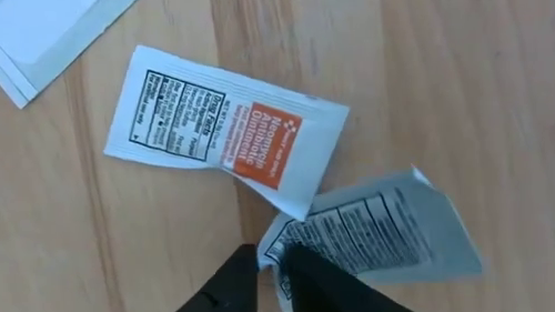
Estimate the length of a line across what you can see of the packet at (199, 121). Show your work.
Actual size ≈ 6.3 cm
Opposite edges: (121, 95), (326, 164)
Size in the image = √((326 - 121)² + (164 - 95)²) = 216 px
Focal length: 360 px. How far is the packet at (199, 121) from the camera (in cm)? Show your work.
Depth = focal length · actual size / size in the image = 360 · 6.3 / 216 = 10.5 cm
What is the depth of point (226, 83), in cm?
10.1
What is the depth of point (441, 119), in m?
0.099
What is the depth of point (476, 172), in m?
0.101
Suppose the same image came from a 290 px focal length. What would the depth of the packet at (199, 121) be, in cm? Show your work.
Depth = focal length · actual size / size in the image = 290 · 6.3 / 216 = 8.5 cm
